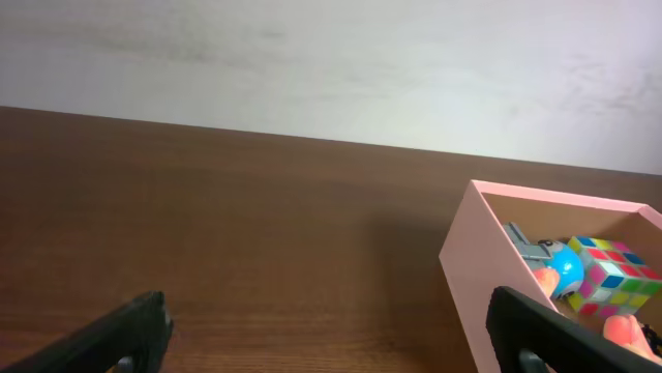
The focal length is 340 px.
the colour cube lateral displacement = Right 27 cm.
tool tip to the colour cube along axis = 17 cm.
